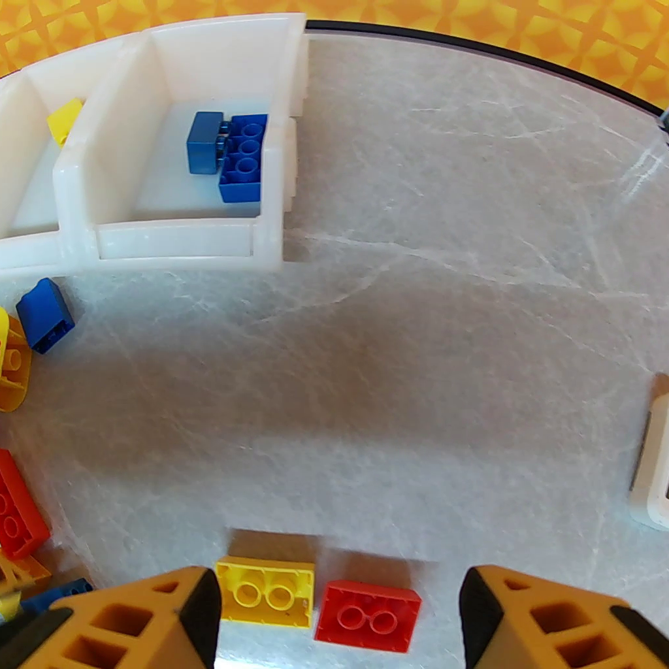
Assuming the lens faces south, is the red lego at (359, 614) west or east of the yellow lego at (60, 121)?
west
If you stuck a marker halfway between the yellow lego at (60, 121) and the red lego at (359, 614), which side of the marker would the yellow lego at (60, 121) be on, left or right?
left
